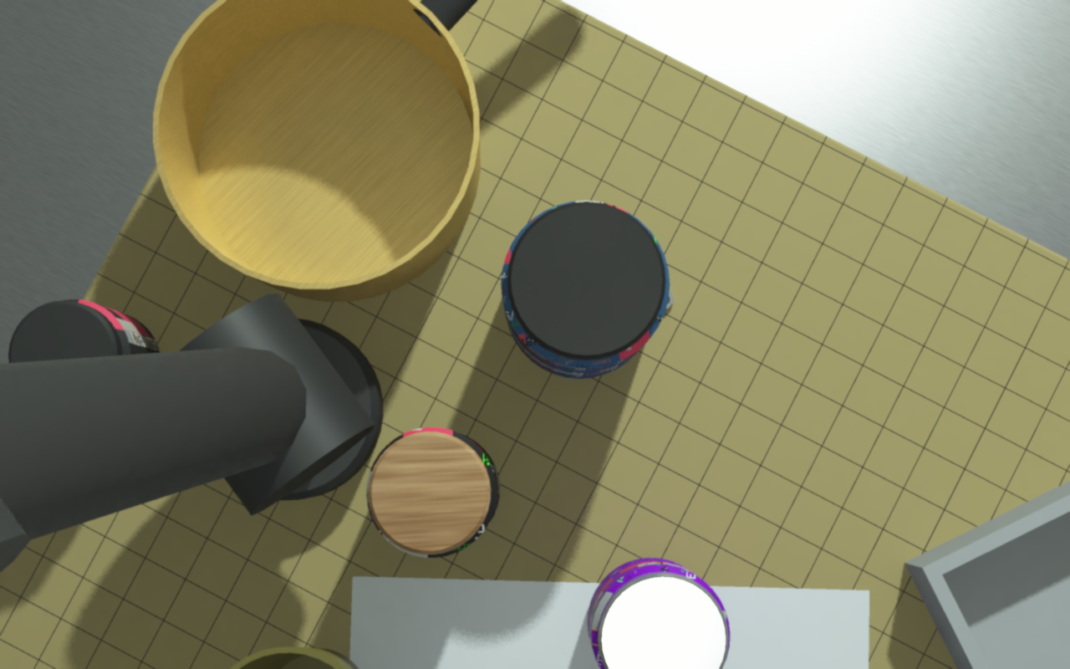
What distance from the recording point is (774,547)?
939 millimetres

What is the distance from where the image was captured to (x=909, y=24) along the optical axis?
5.998 feet

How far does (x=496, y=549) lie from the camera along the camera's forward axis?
3.080 feet

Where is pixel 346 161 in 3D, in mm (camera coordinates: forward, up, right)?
(952, 99, -108)

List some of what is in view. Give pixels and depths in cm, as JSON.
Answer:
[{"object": "jar", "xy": [583, 288], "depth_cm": 81.8}]

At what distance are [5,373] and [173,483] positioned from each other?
13.4cm

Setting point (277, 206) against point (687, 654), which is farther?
point (277, 206)

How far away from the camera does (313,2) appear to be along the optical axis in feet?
3.01

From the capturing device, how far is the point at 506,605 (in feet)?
3.07

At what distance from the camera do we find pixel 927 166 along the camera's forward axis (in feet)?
5.96

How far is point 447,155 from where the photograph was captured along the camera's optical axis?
3.123 feet

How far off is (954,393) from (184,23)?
1.15 metres

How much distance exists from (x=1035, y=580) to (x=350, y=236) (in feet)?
1.42

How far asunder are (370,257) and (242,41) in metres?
0.14

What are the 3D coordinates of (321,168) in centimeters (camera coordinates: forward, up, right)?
(95.1, 9.5, -12.3)

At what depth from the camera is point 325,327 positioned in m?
0.92

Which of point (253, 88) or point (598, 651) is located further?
point (253, 88)

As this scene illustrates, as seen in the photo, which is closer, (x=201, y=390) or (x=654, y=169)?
(x=201, y=390)
